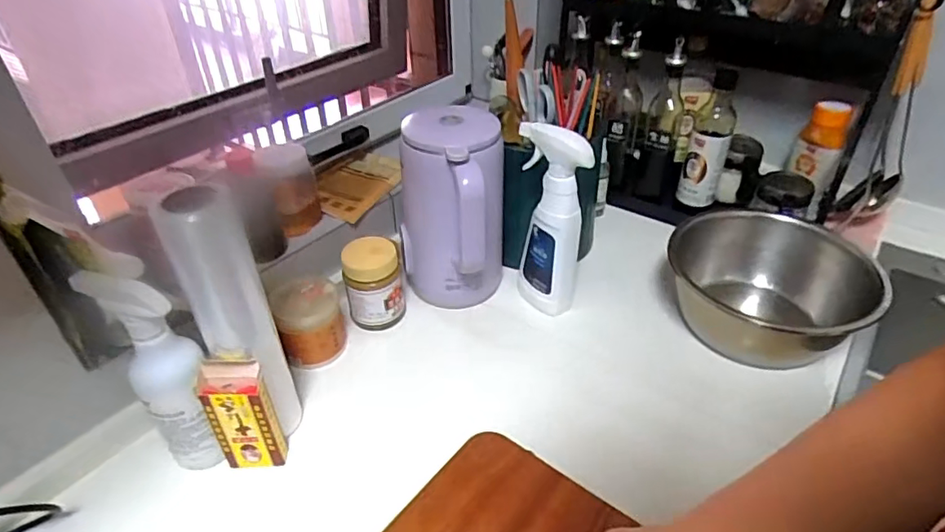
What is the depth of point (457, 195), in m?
0.682
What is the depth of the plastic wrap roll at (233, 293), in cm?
55.4
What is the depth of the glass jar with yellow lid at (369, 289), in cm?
76.1
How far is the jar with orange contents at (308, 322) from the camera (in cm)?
71.2
